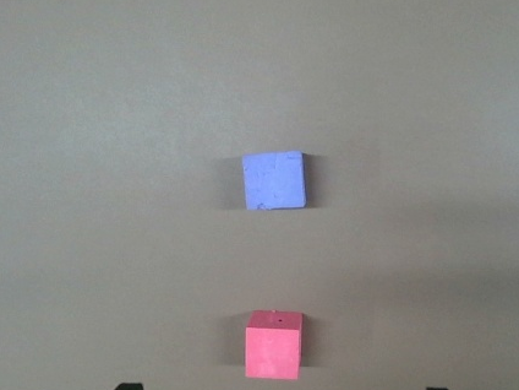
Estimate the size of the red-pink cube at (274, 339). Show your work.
True span ≈ 7.9 cm
Edges: (274, 310), (274, 378)
Apparent span = 378 − 310 = 68 px
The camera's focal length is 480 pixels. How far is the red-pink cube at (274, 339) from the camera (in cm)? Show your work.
Depth = focal length × true span / apparent span = 480 × 7.9 / 68 = 55.8 cm
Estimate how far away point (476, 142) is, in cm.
54.8
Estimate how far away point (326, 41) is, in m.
0.534
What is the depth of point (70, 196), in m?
0.566
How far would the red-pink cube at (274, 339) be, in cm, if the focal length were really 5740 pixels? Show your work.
Depth = focal length × true span / apparent span = 5740 × 7.9 / 68 = 666.9 cm
